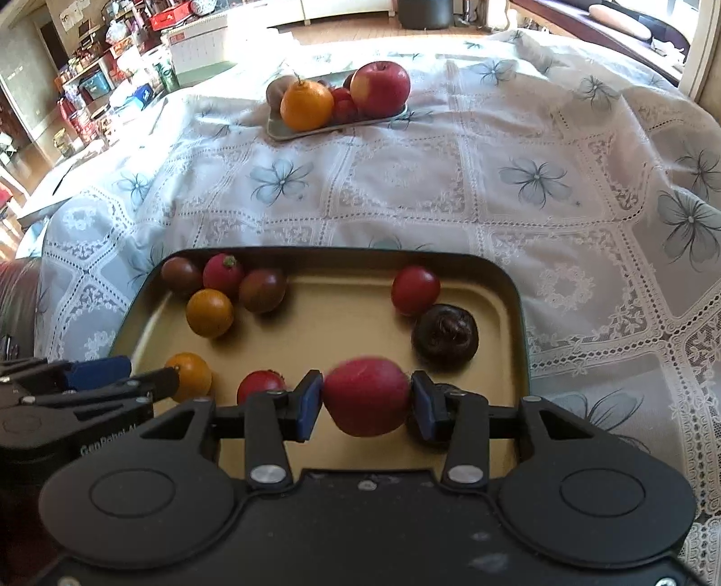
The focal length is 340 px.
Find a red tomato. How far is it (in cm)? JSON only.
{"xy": [417, 287], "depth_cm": 22.9}
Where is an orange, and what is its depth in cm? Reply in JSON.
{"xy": [306, 104], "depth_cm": 35.8}
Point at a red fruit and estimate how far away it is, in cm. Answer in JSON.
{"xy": [366, 393], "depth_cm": 11.6}
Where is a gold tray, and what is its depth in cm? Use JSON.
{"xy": [336, 314], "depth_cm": 25.2}
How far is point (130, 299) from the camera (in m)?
0.287
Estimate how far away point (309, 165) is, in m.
0.350
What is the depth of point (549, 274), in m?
0.239
